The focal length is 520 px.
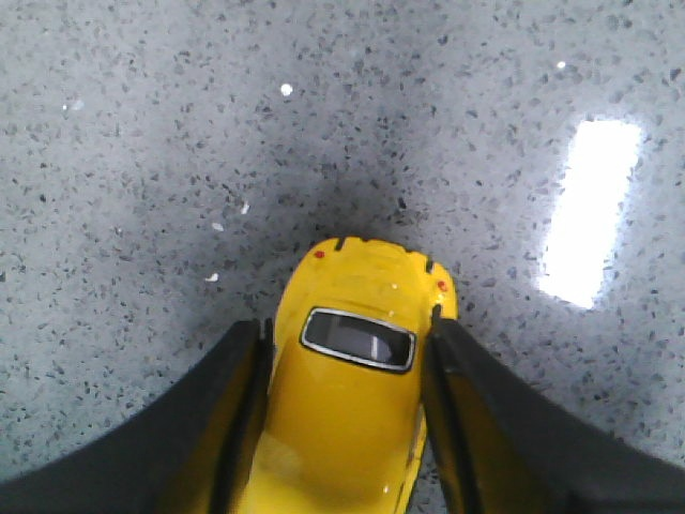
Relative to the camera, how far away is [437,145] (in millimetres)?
146

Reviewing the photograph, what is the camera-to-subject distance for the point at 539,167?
14.2 cm

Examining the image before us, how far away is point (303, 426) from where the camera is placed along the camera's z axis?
0.384 ft

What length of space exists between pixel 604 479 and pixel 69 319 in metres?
0.165

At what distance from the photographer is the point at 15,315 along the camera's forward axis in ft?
0.585

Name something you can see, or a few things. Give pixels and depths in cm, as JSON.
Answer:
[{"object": "beetle", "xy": [353, 417], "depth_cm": 11.6}]

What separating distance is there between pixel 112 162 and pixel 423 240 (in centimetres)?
10.0

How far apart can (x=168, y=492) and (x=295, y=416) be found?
57 millimetres

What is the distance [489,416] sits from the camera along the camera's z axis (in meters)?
0.079

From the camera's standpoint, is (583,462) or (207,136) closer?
(583,462)

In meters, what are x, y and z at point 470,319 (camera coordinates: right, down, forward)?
(0.036, 0.024, 0.148)

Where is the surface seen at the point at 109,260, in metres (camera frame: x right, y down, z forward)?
(-0.075, 0.009, 0.170)

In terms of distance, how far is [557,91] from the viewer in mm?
139

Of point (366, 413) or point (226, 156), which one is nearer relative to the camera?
point (366, 413)

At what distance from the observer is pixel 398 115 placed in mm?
148

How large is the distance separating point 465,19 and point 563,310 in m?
0.083

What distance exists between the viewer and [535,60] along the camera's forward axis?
0.140m

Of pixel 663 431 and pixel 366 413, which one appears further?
pixel 663 431
